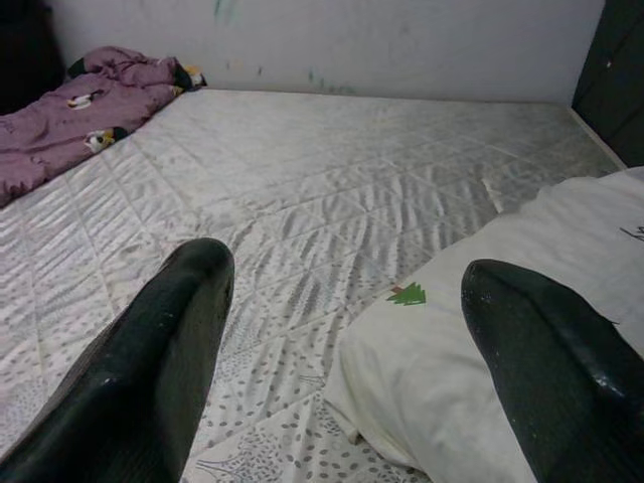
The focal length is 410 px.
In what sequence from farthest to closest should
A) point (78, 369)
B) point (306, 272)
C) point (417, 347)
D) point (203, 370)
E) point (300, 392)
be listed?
point (306, 272) → point (300, 392) → point (417, 347) → point (203, 370) → point (78, 369)

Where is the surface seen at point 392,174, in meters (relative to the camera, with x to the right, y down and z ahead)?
(0.164, -0.156, 0.954)

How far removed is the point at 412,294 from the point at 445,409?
132 millimetres

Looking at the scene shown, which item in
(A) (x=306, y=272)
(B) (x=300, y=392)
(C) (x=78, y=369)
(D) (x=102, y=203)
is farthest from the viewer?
(D) (x=102, y=203)

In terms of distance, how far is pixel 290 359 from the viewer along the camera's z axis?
0.538m

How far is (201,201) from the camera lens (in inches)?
34.28

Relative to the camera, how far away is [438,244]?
73.7cm

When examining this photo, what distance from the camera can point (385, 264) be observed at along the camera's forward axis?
0.694 metres

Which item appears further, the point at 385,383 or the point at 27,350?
the point at 27,350

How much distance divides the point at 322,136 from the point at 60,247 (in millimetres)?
692

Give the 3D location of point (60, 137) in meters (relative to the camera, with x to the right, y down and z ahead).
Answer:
(-0.707, -0.282, 1.104)

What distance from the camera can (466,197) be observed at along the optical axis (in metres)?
0.866

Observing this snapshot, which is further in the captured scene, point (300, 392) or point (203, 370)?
point (300, 392)

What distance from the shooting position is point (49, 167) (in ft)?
3.228

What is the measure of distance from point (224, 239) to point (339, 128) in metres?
0.594

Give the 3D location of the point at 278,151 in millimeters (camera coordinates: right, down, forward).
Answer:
(-116, -235, 1069)

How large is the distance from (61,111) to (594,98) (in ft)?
5.159

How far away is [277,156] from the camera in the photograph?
104.0 cm

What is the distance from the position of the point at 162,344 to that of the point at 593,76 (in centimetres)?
143.9

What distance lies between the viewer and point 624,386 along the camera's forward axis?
0.057 m

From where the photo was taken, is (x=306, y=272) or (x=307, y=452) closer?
(x=307, y=452)

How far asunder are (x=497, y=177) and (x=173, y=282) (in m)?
0.976

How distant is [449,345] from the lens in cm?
38.8
